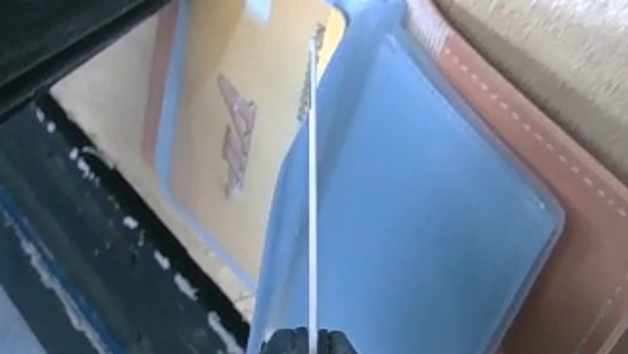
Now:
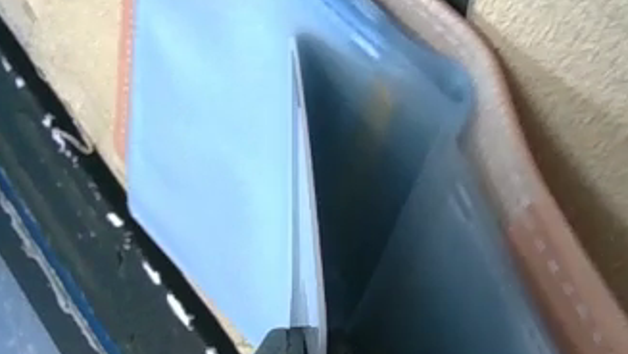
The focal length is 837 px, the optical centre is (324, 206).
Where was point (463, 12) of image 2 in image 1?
out of view
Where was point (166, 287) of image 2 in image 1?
[174, 269]
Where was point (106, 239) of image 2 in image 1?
[121, 244]
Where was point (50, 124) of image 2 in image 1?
[77, 155]
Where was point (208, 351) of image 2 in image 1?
[209, 315]
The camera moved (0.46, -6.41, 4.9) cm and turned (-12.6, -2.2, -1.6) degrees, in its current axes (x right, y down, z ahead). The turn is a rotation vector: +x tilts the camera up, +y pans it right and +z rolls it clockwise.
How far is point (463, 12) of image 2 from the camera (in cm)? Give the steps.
In image 1: out of view, so can't triangulate
Depth ~ 11.2 cm
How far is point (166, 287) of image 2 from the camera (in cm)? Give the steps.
In image 1: (174, 269)
Lens distortion: small
Without the rotation = (174, 269) rotated by (12.6, 2.2, 1.6) degrees = (207, 80)
Shift in y = 80 - 287 = -207 px
Pixels from centre = 80 - 206 = -126 px
Depth = (focal length * move down - pixels from centre * move ahead) / shift = (837 * (-6.41) - (-126) * 4.9) / (-207) = (-5365.17 - (-617.4)) / (-207) = -4747.77 / (-207) = 22.9 cm
